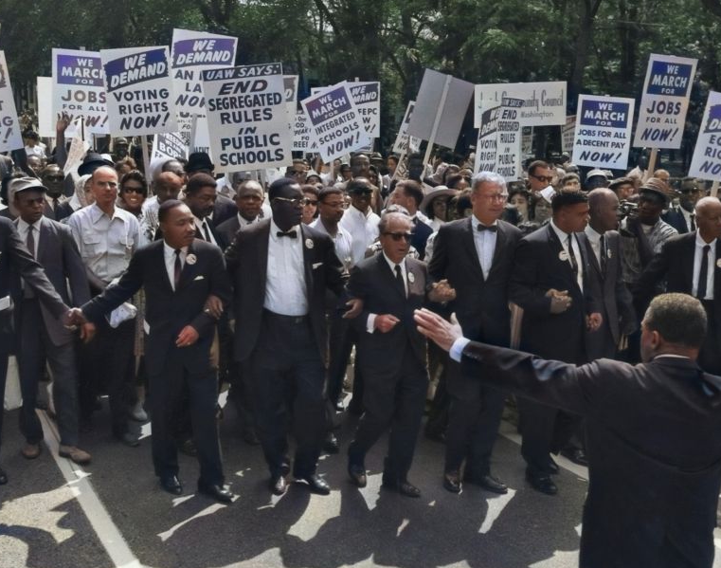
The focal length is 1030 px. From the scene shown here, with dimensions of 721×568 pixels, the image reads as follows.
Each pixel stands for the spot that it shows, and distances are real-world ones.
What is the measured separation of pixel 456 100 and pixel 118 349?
6809mm

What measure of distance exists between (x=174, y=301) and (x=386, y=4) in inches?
1303

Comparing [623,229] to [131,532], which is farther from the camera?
[623,229]

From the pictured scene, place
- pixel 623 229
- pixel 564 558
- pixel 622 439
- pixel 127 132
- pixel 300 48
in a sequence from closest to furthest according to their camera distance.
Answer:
pixel 622 439
pixel 564 558
pixel 623 229
pixel 127 132
pixel 300 48

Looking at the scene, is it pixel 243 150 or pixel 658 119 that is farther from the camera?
pixel 658 119

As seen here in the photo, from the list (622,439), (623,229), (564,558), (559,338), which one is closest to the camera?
(622,439)

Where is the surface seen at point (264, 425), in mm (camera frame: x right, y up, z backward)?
(-629, -929, -6730)

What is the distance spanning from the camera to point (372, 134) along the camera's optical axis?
13.0 metres

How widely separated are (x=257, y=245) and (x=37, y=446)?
227 centimetres

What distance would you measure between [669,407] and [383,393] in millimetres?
3188

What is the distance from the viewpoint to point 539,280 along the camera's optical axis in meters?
6.78

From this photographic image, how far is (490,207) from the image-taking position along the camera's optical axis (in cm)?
669

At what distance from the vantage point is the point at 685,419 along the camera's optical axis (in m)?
3.54

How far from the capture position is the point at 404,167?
14145 millimetres

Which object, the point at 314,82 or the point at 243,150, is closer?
the point at 243,150

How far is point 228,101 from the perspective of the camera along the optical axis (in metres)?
8.78

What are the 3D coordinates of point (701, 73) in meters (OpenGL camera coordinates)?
(10.69, 6.59, -32.18)

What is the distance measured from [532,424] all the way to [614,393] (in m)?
3.20

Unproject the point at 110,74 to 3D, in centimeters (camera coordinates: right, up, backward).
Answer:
(-256, 214, -1062)

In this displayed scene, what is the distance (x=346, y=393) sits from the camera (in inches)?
370

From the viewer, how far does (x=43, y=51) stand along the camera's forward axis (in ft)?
158

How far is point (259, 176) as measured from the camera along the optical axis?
1007cm

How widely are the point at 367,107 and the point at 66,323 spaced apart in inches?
276
